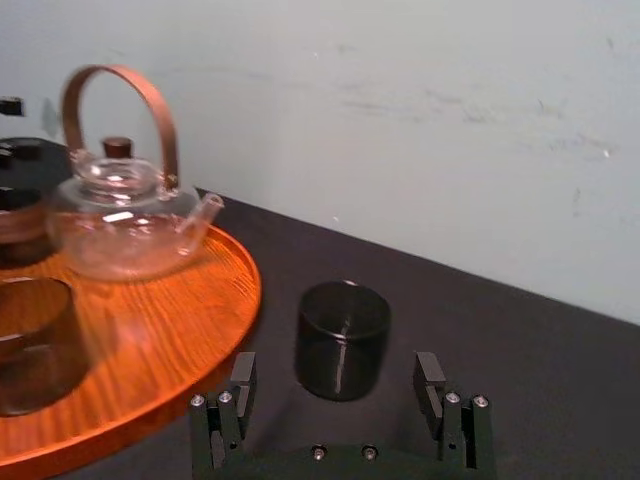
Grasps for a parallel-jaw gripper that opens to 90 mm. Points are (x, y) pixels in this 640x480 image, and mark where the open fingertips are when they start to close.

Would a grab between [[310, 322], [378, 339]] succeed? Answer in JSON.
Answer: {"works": false, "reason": "too_narrow"}

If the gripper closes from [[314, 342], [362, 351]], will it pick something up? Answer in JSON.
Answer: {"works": false, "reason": "too_narrow"}

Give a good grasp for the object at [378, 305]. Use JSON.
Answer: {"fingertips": [[282, 329], [400, 348]]}

